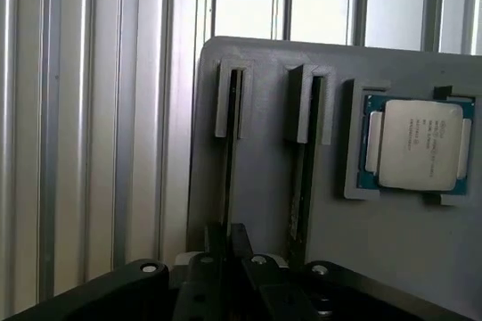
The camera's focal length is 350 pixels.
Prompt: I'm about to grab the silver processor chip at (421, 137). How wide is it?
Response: roughly 3.8 centimetres

